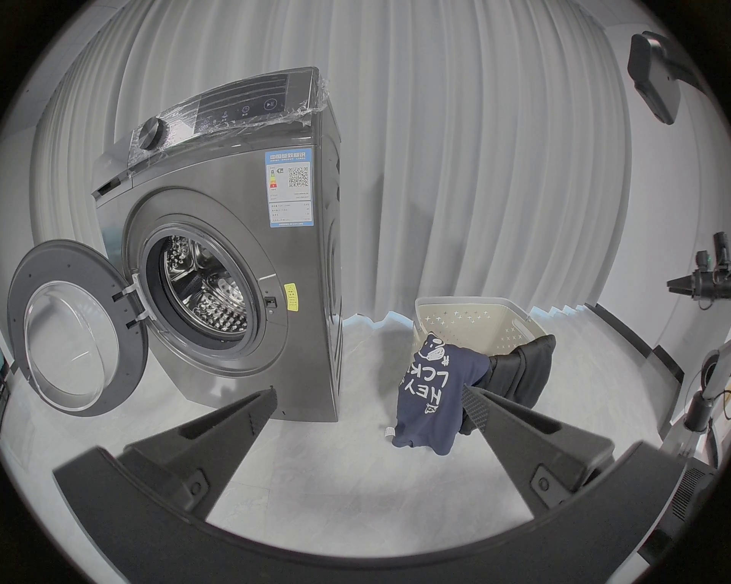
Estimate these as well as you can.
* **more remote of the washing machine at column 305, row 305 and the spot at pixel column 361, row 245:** spot at pixel column 361, row 245
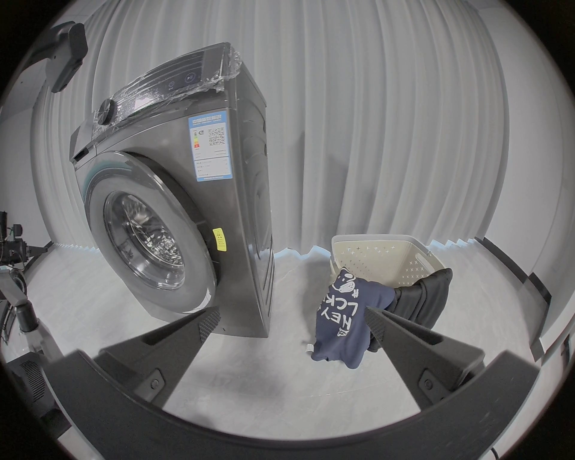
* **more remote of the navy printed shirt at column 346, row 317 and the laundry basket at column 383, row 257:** laundry basket
